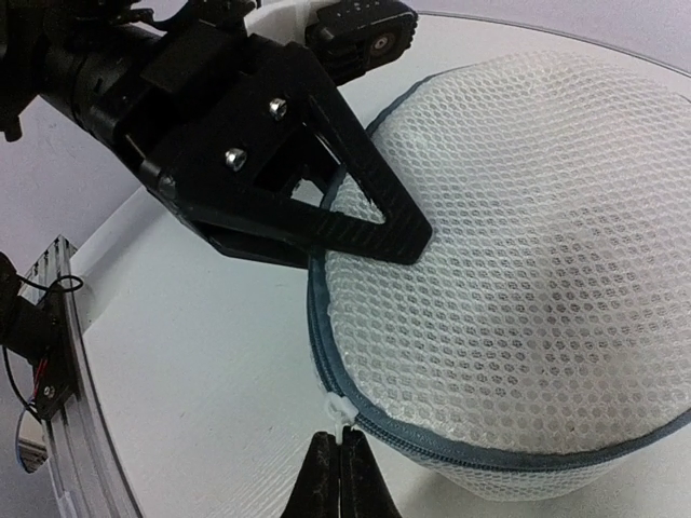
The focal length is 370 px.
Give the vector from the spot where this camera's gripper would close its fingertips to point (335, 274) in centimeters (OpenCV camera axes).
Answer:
(-0.2, -4.7, 2.1)

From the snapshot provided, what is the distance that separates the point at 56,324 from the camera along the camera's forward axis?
348 mm

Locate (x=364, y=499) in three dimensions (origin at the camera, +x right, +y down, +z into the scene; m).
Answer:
(0.005, 0.047, 0.062)

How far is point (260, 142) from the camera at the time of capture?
4.20 inches

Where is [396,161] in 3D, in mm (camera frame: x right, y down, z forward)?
(23, -40, 144)

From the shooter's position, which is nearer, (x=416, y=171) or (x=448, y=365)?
(x=448, y=365)

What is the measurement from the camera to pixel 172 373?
28.2 centimetres

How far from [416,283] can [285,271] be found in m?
0.203

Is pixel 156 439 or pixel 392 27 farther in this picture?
pixel 156 439

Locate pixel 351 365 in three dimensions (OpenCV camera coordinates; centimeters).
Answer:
(0.3, 2.7, 9.4)

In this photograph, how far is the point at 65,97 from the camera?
12.1 centimetres

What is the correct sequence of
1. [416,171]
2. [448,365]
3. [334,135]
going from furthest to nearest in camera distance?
[416,171], [334,135], [448,365]

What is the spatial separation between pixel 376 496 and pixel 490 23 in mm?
605

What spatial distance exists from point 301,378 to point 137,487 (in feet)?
0.556

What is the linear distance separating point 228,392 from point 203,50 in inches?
9.06

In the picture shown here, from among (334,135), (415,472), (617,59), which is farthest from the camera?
(617,59)

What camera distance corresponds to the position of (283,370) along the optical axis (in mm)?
251

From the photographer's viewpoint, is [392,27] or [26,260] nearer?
[392,27]

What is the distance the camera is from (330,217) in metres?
0.112

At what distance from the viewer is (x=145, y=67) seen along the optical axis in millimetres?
92

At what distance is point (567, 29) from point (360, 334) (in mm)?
578

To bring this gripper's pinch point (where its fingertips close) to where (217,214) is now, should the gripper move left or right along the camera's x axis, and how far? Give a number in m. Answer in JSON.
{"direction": "left", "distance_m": 0.036}

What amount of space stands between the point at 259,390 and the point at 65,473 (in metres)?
0.226

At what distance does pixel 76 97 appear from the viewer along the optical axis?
11.9cm

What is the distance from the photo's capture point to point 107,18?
0.112 m

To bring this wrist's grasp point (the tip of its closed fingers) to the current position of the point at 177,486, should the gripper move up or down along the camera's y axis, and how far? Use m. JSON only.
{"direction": "down", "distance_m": 0.115}

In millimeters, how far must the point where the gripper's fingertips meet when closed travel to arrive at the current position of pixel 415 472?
120
